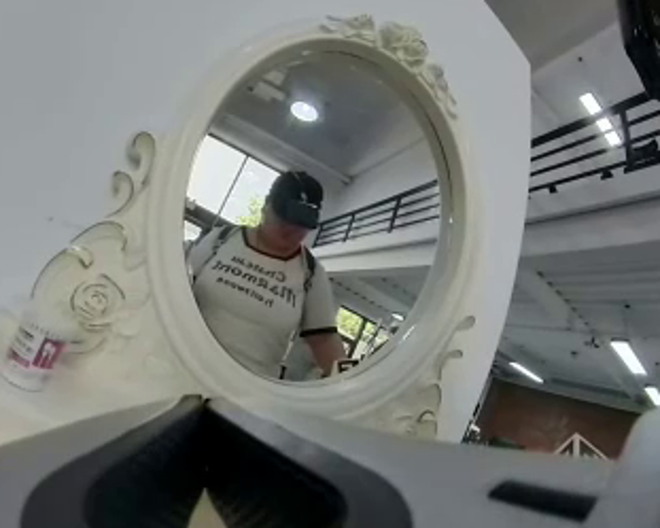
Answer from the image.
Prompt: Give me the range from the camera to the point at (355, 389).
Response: around 0.463m

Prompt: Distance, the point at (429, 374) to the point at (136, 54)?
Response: around 0.653m

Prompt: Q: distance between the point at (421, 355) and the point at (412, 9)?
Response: around 0.664m

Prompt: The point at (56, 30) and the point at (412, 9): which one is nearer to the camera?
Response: the point at (56, 30)

